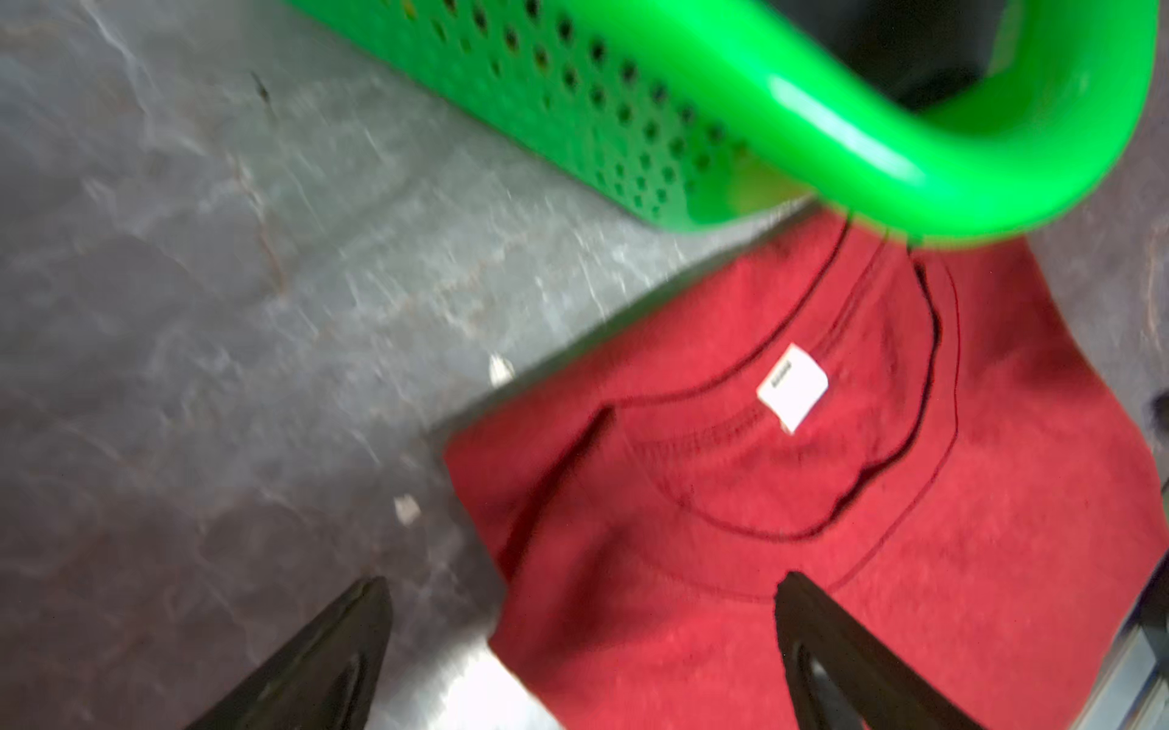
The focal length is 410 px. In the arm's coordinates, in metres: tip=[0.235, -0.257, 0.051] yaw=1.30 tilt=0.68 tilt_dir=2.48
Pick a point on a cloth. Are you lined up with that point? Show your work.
Cloth: pixel (823, 507)
Going straight down, the gripper lands at: (550, 552)
Offset right in the picture ≈ 0.103 m
Offset up in the picture ≈ 0.007 m
Picture right, in the arm's axes = (cos(yaw), sin(yaw)) = (cos(1.30), sin(1.30)) = (0.267, 0.964)
Picture up, in the arm's axes = (-sin(yaw), cos(yaw)) = (-0.964, 0.267)
Move = offset right * picture right + offset up * picture up = 0.103 * (0.267, 0.964) + 0.007 * (-0.964, 0.267) = (0.021, 0.101) m
New position = tip + move = (0.235, -0.257) + (0.021, 0.101) = (0.256, -0.156) m
Length of the move = sqrt(0.021^2 + 0.101^2) = 0.103 m
Lined up (within 0.02 m)? 0.103 >= 0.02, so no
